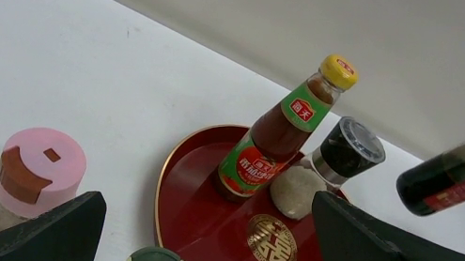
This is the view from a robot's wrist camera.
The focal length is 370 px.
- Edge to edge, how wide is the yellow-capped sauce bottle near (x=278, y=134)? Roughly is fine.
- Roughly 45 mm.
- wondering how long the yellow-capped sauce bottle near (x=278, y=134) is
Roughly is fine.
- Roughly 188 mm.
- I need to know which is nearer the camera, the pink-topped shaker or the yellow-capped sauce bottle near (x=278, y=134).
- The pink-topped shaker.
